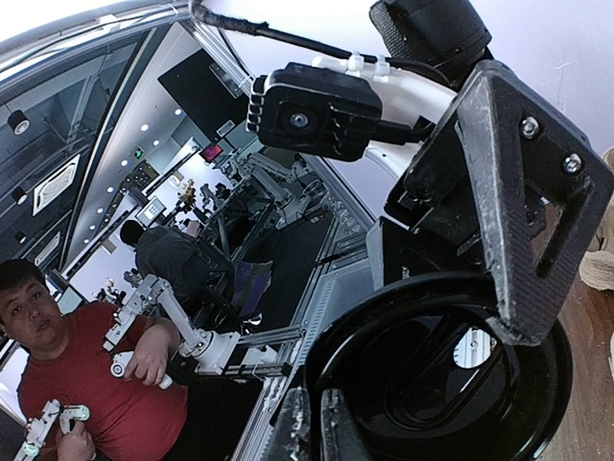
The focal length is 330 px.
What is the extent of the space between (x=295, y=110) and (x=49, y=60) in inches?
16.50

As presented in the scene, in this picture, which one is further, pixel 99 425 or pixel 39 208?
pixel 39 208

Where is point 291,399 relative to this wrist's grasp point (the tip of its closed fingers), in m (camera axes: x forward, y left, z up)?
(-0.009, 0.007, 0.007)

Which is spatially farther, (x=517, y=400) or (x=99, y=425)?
(x=99, y=425)

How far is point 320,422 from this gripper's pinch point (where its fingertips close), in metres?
0.01

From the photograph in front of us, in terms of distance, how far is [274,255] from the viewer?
11.321 feet

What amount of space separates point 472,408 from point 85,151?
506.2cm

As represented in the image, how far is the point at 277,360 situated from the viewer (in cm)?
76.0

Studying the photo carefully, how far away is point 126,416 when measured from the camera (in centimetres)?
65.7

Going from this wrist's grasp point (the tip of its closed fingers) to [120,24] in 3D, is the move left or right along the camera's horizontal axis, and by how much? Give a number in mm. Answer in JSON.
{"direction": "left", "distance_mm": 304}

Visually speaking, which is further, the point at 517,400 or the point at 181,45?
the point at 181,45

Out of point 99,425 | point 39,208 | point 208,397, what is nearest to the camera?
point 99,425

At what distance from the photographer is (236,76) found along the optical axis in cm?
62.5

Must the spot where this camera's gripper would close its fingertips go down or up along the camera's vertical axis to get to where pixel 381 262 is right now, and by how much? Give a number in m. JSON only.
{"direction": "up", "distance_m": 0.039}

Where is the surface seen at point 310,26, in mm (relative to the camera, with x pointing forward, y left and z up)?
(527, 2, 374)

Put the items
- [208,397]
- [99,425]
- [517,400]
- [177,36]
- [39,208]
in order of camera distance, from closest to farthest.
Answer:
1. [517,400]
2. [99,425]
3. [208,397]
4. [177,36]
5. [39,208]

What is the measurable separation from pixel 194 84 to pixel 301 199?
787mm

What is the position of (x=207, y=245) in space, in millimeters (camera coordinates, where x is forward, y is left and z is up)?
(3162, 1043, -175)

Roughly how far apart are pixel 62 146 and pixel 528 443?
4912 mm

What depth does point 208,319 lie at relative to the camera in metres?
2.92

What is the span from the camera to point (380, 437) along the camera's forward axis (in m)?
0.10

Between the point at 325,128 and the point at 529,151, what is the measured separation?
85mm

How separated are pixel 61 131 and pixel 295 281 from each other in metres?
3.52

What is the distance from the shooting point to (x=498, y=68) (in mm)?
87

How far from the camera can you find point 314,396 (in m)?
0.08

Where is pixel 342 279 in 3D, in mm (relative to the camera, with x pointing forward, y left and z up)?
(853, -81, -137)

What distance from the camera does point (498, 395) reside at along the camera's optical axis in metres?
0.09
